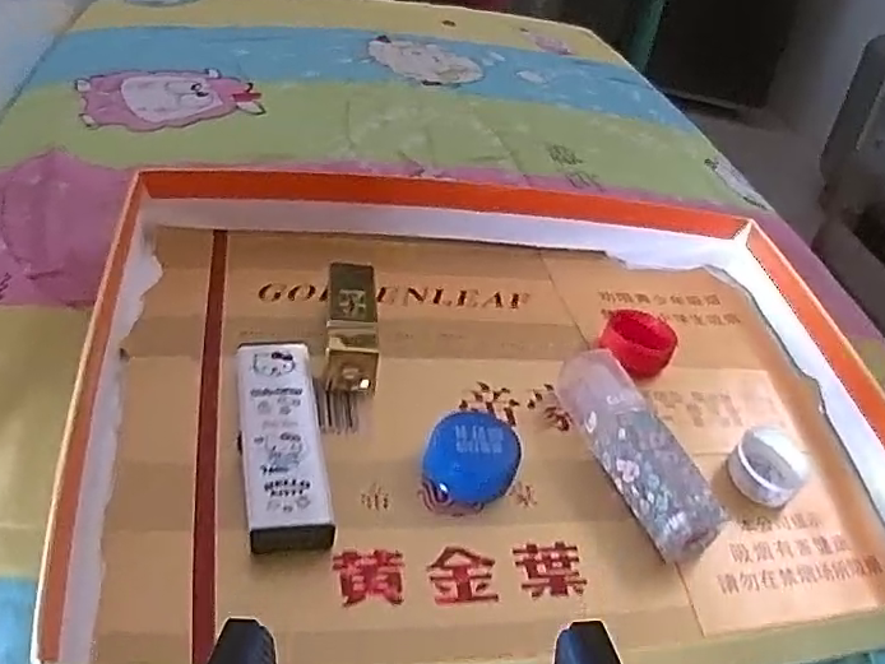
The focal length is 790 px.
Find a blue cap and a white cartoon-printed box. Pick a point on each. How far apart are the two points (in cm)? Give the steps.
Blue cap: pixel (471, 459), depth: about 24.4 cm
White cartoon-printed box: pixel (283, 446), depth: about 23.5 cm
Gap in the image plane: about 5.7 cm
Depth gap = 24.4 - 23.5 = 0.9 cm
Distance = sqrt(gap in the image plane^2 + depth gap^2) = sqrt(5.7^2 + 0.9^2) = 5.8 cm
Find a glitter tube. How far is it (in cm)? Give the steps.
Location: (640, 465)
Opposite edges: (607, 476), (673, 432)
Size in the image = sqrt((673 - 607)^2 + (476 - 432)^2) = 79 px
Physical size: about 2.7 cm
Distance from the camera = focal length * physical size / size in the image = 790 * 2.7 / 79 = 27.0 cm
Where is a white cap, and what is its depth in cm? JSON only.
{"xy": [768, 465], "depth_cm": 27.8}
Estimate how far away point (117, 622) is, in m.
0.199
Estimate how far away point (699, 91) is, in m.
2.143
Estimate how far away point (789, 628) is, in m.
0.199
